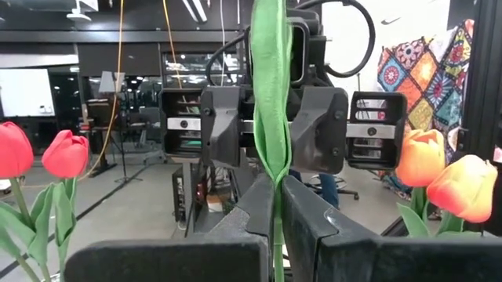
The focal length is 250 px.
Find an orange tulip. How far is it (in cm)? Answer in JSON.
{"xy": [460, 189], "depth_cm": 16.5}
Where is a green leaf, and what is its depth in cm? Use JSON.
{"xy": [416, 225], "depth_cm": 21.7}
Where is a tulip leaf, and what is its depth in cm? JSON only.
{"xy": [41, 211], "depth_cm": 24.1}
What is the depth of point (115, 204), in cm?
286.6
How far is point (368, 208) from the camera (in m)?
2.67
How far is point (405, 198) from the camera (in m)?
2.87
